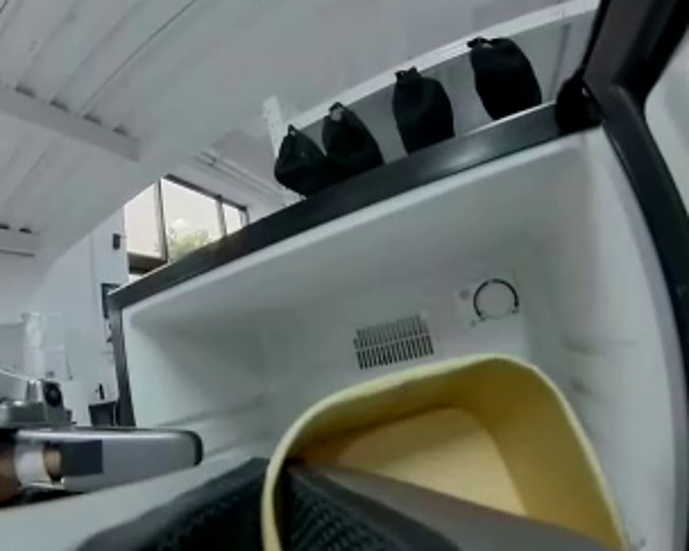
**Question:** From the camera, how far is the container located at (458, 441) in centimeters?
**Answer:** 14 centimetres

**Question:** Compared with the point at (152, 196), is the point at (592, 282) farther from the camera?
**Answer:** Nope

**Question:** 82 centimetres — is the point at (520, 320) closer than that to the camera?
**Answer:** Yep

**Question:** I want the depth gap: how far behind the point at (162, 10) is the point at (370, 1) in centimeters?
**Answer:** 31 centimetres

**Question:** Determine whether the point at (517, 227) is positioned at a distance of less than 60 centimetres from the camera.
**Answer:** Yep

**Question:** What's the distance from my viewpoint to the point at (21, 486) in centimeters?
**Answer:** 12 centimetres

